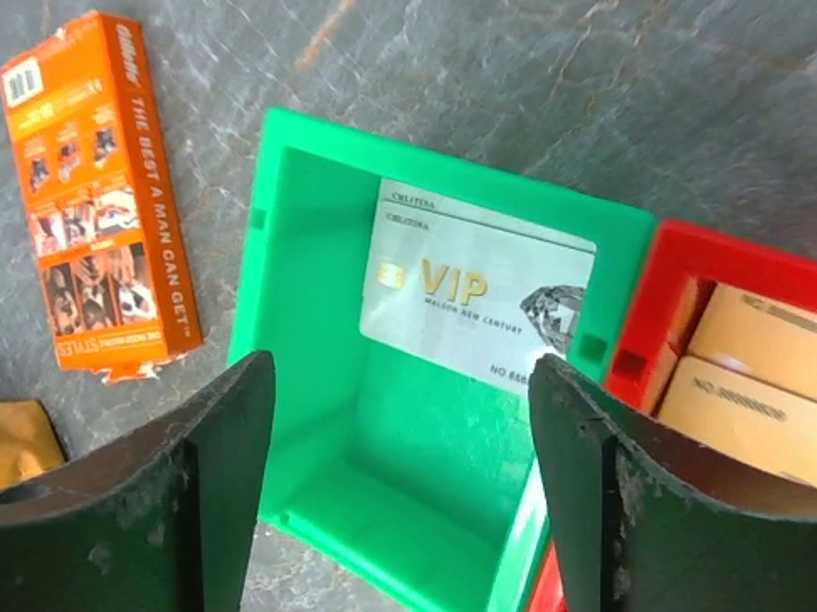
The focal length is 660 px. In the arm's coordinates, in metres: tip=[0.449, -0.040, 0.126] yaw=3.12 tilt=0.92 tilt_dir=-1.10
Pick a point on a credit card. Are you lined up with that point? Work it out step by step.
Credit card: at (473, 288)
Going straight down, the gripper lands at: (534, 320)
Offset right in the image ≈ -0.023 m
Offset up in the image ≈ 0.010 m
Image right, in the arm's axes = (cos(yaw), sin(yaw)) = (cos(3.12), sin(3.12)) = (-1.000, 0.022)
Image up, in the arm's axes = (-sin(yaw), cos(yaw)) = (-0.022, -1.000)
Move = offset right * image right + offset up * image up = -0.023 * (-1.000, 0.022) + 0.010 * (-0.022, -1.000) = (0.023, -0.011) m
Goal = tip + move = (0.449, -0.040) + (0.023, -0.011) = (0.472, -0.051) m
Distance to move = sqrt(0.023^2 + (-0.011)^2) = 0.025 m
Lined up (within 0.02 m)? 0.025 >= 0.02, so no
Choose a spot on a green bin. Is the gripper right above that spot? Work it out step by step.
Green bin: at (402, 473)
Going straight down, the gripper lands at: (534, 320)
Offset right in the image ≈ -0.069 m
Offset up in the image ≈ -0.077 m
Image right, in the arm's axes = (cos(yaw), sin(yaw)) = (cos(3.12), sin(3.12)) = (-1.000, 0.022)
Image up, in the arm's axes = (-sin(yaw), cos(yaw)) = (-0.022, -1.000)
Move = offset right * image right + offset up * image up = -0.069 * (-1.000, 0.022) + (-0.077) * (-0.022, -1.000) = (0.071, 0.075) m
Goal = tip + move = (0.449, -0.040) + (0.071, 0.075) = (0.520, 0.035) m
Distance to move = sqrt(0.071^2 + 0.075^2) = 0.103 m
Lined up (within 0.02 m)? 0.103 >= 0.02, so no
